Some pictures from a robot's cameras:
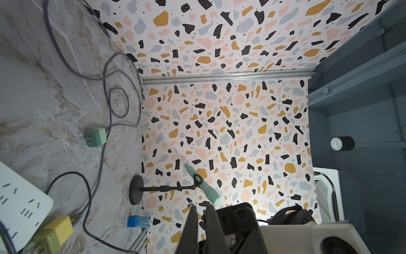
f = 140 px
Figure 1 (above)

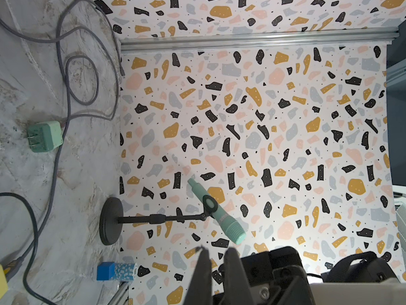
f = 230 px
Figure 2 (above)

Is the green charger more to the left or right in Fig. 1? left
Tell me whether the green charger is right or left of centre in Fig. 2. left
